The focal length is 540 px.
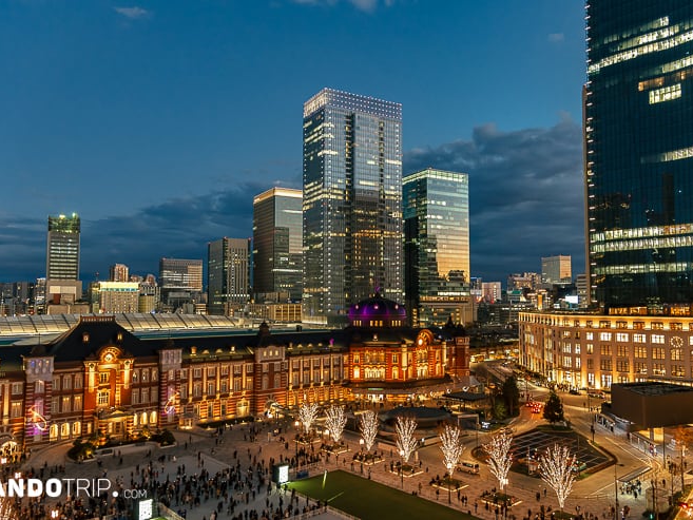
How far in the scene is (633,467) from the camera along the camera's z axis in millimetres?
77134

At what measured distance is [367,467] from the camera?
252 ft

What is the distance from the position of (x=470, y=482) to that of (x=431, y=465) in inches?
321

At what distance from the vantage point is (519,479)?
72.0m

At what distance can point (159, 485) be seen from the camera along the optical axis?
66.8 metres

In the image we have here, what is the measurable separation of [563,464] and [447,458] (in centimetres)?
1509

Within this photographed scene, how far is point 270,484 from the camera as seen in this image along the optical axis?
66.9 m

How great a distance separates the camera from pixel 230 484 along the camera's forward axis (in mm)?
67965

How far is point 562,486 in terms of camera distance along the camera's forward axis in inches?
2369

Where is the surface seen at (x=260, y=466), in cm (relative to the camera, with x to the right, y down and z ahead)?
(-1176, 2821, 7345)

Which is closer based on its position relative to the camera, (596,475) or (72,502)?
(72,502)

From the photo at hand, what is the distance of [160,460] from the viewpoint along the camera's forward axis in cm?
7745

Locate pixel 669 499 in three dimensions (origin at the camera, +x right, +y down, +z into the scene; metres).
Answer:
(36.81, 27.43, 62.48)

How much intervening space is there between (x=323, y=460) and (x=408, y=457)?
41.1ft

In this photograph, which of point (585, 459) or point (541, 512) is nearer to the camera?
point (541, 512)

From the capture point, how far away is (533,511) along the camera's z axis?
6052 centimetres

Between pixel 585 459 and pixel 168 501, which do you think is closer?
pixel 168 501

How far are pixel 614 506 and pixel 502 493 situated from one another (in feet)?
39.2

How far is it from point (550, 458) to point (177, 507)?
158 ft

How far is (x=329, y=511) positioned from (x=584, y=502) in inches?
1167

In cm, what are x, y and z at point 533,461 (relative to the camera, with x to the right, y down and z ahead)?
(2592, 2812, 7577)
